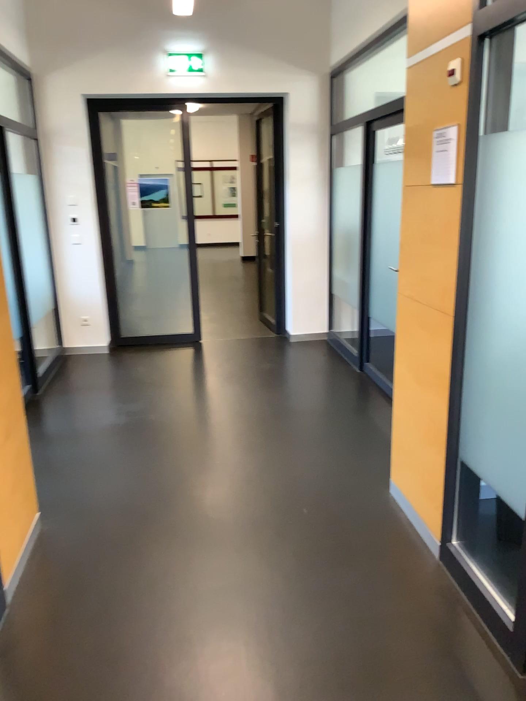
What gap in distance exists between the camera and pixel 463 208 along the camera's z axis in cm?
212

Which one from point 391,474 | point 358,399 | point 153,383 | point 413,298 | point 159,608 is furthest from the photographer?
point 153,383

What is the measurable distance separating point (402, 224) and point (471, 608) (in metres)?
1.51

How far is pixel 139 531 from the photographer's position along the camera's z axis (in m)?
2.79

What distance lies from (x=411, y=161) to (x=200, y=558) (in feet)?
6.23

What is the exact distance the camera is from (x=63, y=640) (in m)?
2.12

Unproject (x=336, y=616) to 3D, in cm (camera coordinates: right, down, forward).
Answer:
(29, 104, 222)

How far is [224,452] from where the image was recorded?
3621 millimetres

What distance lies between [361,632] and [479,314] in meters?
1.25

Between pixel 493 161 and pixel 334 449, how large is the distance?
207 cm

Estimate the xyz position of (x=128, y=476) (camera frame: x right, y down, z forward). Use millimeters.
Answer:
(-760, 763, 3328)

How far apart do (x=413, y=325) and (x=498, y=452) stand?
62 cm

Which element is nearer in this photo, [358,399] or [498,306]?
[498,306]

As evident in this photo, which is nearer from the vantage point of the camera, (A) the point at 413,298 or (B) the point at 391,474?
(A) the point at 413,298

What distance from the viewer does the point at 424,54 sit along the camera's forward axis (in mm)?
2145

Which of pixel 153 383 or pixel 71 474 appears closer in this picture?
pixel 71 474

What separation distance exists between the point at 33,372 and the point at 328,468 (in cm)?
171

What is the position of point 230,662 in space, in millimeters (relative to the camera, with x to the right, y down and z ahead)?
(-109, 1100, 2004)

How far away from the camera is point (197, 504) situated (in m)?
3.03

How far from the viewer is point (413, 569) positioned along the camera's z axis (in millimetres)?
2461

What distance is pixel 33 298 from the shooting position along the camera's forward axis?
4.56 meters

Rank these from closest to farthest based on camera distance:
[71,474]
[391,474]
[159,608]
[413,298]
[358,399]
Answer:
[159,608], [413,298], [391,474], [71,474], [358,399]

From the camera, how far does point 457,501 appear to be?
9.68 ft
